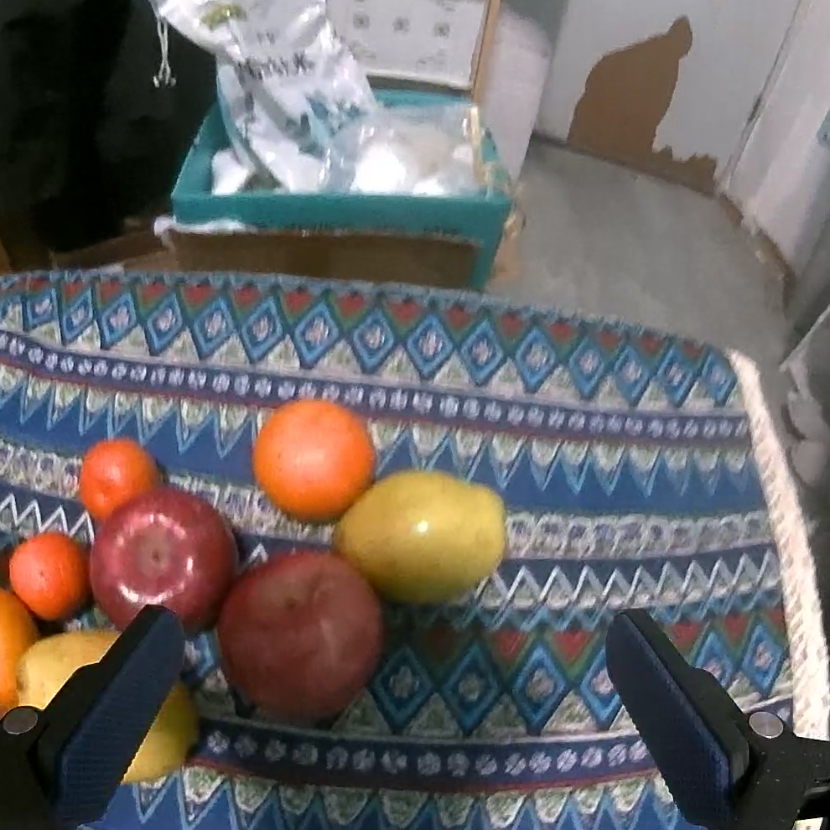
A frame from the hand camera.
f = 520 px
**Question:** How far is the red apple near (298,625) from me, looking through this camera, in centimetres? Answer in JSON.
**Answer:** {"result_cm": 19.3}

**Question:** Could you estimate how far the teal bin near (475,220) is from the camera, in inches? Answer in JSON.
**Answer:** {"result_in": 18.8}

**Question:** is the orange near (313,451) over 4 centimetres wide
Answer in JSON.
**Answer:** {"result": true}

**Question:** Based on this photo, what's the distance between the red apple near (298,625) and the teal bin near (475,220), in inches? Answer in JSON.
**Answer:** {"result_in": 17.3}

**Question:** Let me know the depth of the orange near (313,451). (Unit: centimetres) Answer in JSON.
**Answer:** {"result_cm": 24.2}

